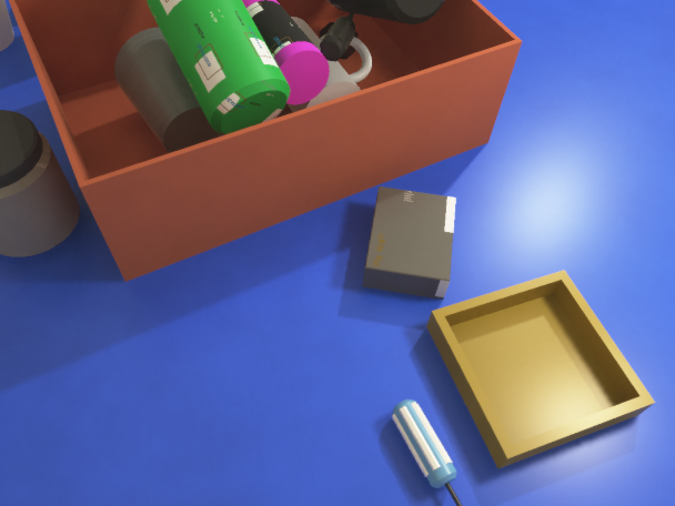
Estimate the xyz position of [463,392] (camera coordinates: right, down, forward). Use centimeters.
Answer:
(9.6, 10.6, 44.8)

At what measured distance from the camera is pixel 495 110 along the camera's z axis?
0.577m

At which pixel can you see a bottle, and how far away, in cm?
(286, 46), 50.9 cm

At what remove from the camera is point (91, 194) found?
16.33 inches

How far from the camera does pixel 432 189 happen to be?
0.576 metres

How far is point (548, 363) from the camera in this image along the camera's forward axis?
0.470m

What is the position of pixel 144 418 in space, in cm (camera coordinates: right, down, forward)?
(-14.2, 12.3, 43.5)

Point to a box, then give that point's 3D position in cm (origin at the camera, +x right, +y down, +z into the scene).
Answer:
[411, 243], at (6.2, -0.8, 49.9)

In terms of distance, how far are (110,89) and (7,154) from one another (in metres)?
0.215

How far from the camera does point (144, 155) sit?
584 mm

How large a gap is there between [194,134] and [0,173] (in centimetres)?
16.4

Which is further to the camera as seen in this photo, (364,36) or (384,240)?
(364,36)

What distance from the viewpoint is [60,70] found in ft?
1.999

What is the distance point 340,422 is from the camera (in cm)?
43.9

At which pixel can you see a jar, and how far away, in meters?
[6, 182], 0.445 meters

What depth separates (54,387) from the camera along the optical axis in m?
0.447

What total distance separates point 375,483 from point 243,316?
0.168 meters

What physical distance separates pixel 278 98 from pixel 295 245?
0.129m
